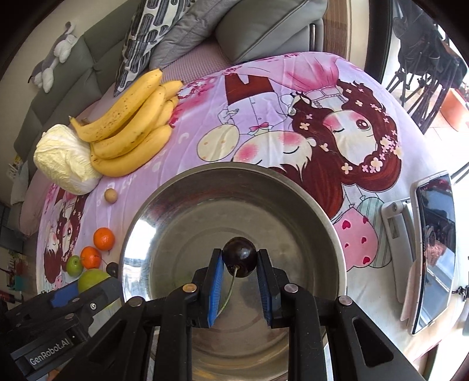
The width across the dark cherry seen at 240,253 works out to 0.9 inches.
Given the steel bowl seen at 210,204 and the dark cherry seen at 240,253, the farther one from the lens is the steel bowl.
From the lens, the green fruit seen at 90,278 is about 7.3 inches away.
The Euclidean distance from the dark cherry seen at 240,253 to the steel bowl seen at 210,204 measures 4.0 inches.
